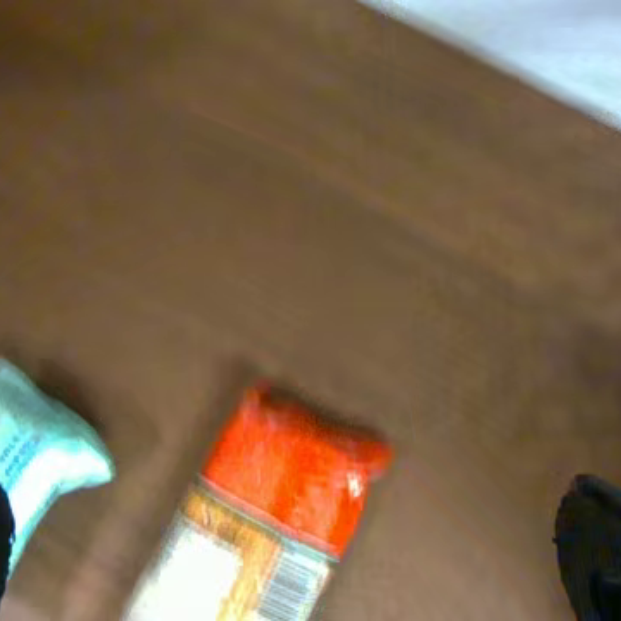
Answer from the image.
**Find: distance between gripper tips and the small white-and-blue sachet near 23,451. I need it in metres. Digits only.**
0.229

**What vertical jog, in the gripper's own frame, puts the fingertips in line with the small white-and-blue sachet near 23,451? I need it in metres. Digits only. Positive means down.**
0.112

